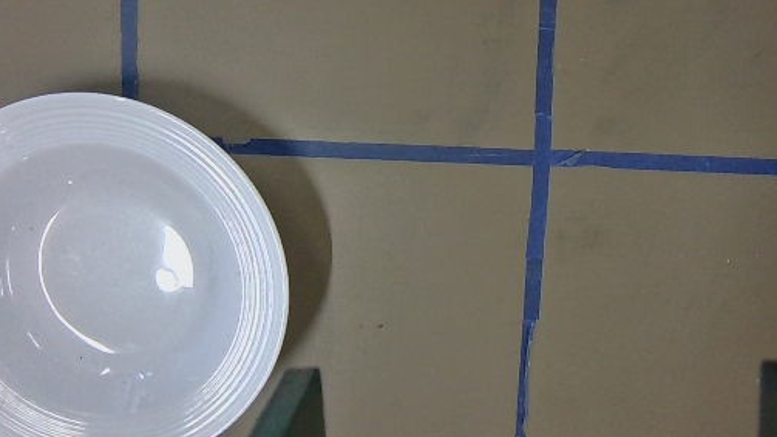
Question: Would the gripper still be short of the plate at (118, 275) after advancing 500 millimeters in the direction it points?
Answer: nope

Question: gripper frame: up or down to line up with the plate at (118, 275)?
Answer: Move the gripper down.

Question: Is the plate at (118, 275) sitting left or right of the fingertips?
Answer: Pretty sure it's left.

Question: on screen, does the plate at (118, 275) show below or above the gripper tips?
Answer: In the frame, the plate at (118, 275) is above the gripper tips.

